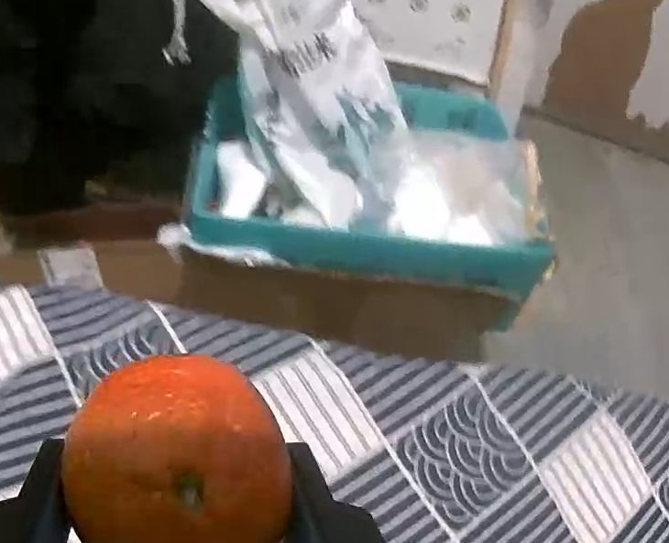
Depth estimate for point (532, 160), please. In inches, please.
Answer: 18.7
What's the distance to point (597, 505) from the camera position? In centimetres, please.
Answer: 33.0
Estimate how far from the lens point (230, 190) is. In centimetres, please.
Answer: 56.1
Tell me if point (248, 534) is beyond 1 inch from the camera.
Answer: yes
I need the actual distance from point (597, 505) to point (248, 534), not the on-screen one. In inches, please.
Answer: 13.0
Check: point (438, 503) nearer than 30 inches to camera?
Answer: yes
